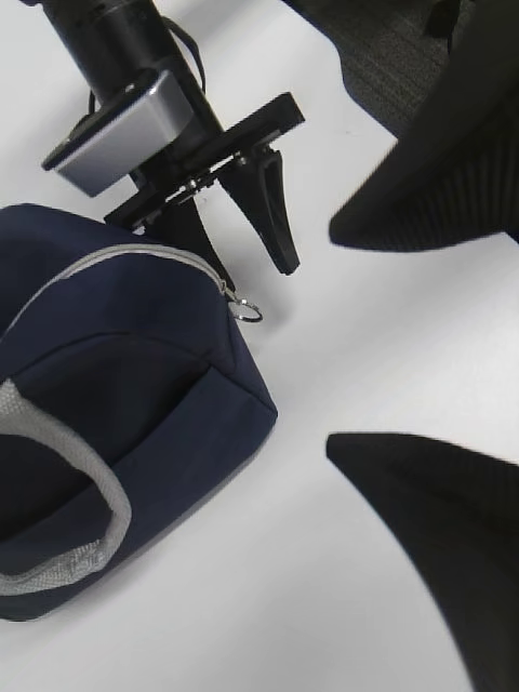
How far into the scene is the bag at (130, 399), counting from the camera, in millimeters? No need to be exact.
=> 256 mm
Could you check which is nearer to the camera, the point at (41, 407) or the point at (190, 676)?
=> the point at (41, 407)
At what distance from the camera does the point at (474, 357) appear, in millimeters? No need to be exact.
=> 371 mm
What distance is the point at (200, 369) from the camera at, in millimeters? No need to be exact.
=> 275 mm
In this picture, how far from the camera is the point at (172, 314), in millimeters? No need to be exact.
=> 246 mm
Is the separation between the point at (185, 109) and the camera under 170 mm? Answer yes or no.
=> no
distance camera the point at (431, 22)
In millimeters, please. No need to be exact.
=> 1254 mm
